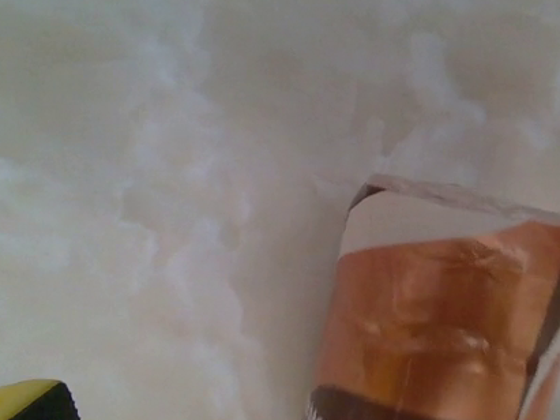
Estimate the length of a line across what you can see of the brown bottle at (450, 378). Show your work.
Physical size ~ 5.0 cm
Edge pixels: (321, 350), (549, 400)
Apparent size = sqrt((549 - 321)**2 + (400 - 350)**2) = 233 px
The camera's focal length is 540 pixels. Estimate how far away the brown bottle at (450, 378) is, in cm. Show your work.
Depth = focal length * physical size / apparent size = 540 * 5.0 / 233 = 11.6 cm
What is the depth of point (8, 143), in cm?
15.2
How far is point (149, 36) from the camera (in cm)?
15.8
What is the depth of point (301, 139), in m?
0.163
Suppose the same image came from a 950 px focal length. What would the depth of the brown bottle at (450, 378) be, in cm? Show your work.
Depth = focal length * physical size / apparent size = 950 * 5.0 / 233 = 20.4 cm
